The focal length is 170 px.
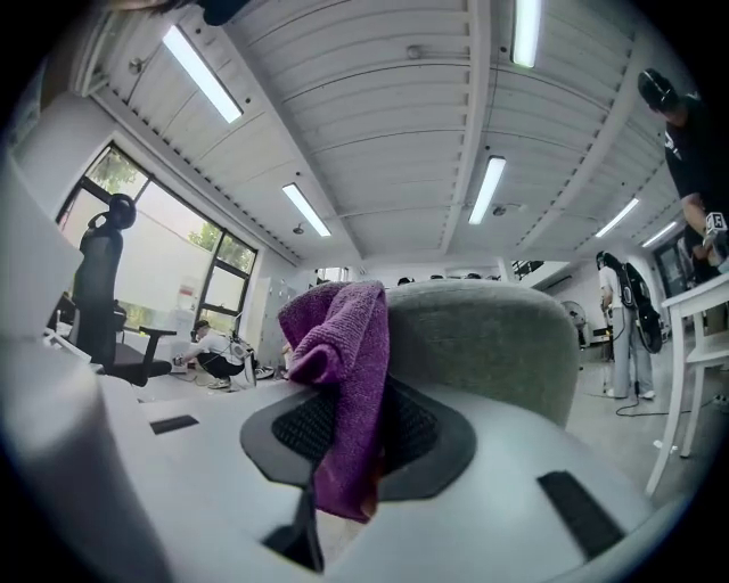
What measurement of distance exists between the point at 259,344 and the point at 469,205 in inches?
177.96

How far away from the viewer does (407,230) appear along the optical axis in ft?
11.02

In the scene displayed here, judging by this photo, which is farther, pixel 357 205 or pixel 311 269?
pixel 311 269

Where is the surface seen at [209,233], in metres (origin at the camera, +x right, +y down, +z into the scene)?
(-2.947, -1.055, 2.587)

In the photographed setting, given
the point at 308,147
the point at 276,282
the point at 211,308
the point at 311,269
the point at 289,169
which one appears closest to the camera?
the point at 308,147

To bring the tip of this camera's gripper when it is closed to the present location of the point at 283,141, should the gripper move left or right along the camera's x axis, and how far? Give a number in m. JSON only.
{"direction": "left", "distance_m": 0.981}

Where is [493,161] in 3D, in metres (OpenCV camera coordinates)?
(1.428, -1.395, 1.354)

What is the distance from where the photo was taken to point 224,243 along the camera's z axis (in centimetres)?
291.6

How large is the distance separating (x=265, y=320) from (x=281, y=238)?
6.507 ft

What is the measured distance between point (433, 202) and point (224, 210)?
3.67 metres

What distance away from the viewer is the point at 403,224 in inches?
126.20

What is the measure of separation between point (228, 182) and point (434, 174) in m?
3.22

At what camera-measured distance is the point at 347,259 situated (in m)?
4.38

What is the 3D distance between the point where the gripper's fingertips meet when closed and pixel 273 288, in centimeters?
375.3

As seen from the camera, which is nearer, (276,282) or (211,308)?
(211,308)

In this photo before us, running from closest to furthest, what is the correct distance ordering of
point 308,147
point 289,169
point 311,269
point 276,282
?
point 308,147, point 289,169, point 276,282, point 311,269

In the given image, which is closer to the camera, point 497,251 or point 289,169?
point 289,169

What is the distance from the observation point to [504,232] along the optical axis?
2974 millimetres

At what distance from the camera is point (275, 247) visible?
151.64 inches

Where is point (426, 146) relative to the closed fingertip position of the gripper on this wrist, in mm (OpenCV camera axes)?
(783, -1789, 1573)

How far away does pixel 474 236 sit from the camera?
327.6 cm

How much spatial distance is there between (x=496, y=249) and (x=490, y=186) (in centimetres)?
242.7

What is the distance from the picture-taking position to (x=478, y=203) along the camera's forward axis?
1972 mm

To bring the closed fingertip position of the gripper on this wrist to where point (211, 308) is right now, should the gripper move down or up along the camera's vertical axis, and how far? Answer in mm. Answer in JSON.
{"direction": "down", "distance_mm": 306}

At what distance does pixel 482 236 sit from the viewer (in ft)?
10.56

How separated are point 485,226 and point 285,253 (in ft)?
15.25

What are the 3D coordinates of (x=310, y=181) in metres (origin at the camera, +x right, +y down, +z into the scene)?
(-0.790, -1.624, 2.313)
